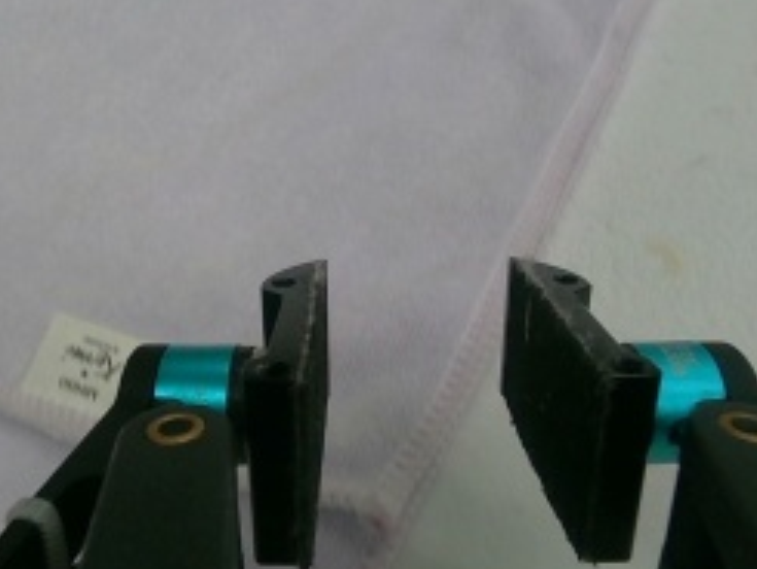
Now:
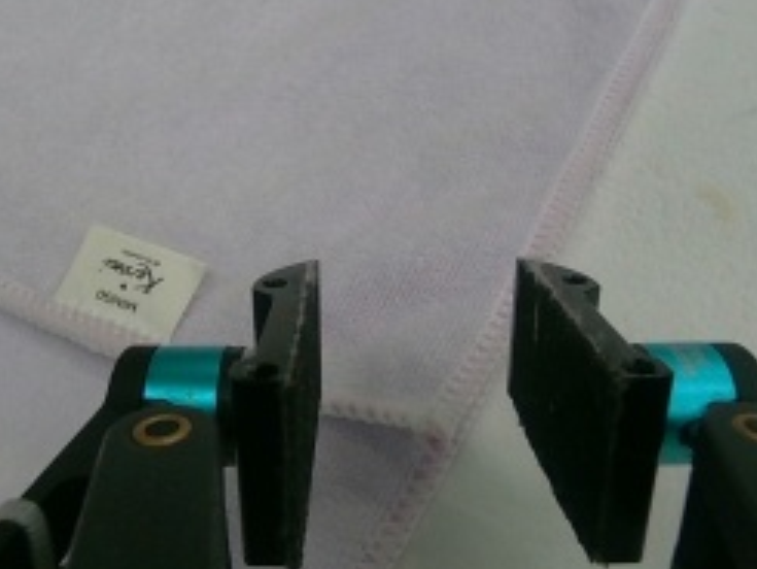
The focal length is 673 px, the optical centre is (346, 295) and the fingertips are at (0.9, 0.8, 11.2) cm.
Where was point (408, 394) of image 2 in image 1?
[356, 472]
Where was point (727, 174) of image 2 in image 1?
[676, 227]
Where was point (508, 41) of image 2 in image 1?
[458, 105]
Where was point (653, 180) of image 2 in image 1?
[603, 237]
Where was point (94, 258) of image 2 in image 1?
[57, 346]
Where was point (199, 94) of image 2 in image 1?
[161, 174]
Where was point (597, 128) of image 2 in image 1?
[546, 188]
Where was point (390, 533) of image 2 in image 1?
out of view
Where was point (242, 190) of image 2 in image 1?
[201, 270]
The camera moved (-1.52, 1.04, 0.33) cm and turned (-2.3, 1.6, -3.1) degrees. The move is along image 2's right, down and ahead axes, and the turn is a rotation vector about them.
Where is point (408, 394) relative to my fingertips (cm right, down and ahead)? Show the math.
In image 1: (356, 472)
Lens distortion: small
Corrected for the turn = (356, 472) rotated by (2.3, -1.6, 3.1) degrees = (328, 443)
Shift in x = 328 − 408 = -80 px
Pixels from centre = 328 − 346 = -18 px
Depth = (focal length × move right − pixels from centre × move ahead) ÷ shift = (673 × (-1.52) − (-18) × 0.33) ÷ (-80) = (-1022.96 − (-5.94)) ÷ (-80) = -1017.02 ÷ (-80) = 12.7 cm
Right of the camera = (x − centre x) × depth ÷ focal length = (408 − 346) × 12.7 ÷ 673 = 1.2 cm
Down from the camera = (y − centre y) × depth ÷ focal length = (394 − 295) × 12.7 ÷ 673 = 1.9 cm
From the fingertips = (right, down, depth) − fingertips = (1.2, 1.9, 12.7) − (0.9, 0.8, 11.2) = (0.3, 1.1, 1.5) cm
Between the fingers? maybe
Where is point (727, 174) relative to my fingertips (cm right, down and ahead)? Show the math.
In image 1: (676, 227)
Lens distortion: small
Corrected for the turn = (676, 227) rotated by (2.3, -1.6, 3.1) degrees = (658, 218)
Shift in x = 658 − 727 = -69 px
Pixels from centre = 658 − 346 = 312 px
Depth = (focal length × move right − pixels from centre × move ahead) ÷ shift = (673 × (-1.52) − 312 × 0.33) ÷ (-69) = (-1022.96 − 102.96) ÷ (-69) = -1125.92 ÷ (-69) = 16.3 cm
Right of the camera = (x − centre x) × depth ÷ focal length = (727 − 346) × 16.3 ÷ 673 = 9.2 cm
Down from the camera = (y − centre y) × depth ÷ focal length = (174 − 295) × 16.3 ÷ 673 = -2.9 cm
From the fingertips = (right, down, depth) − fingertips = (9.2, -2.9, 16.3) − (0.9, 0.8, 11.2) = (8.3, -3.7, 5.1) cm
Between the fingers? no
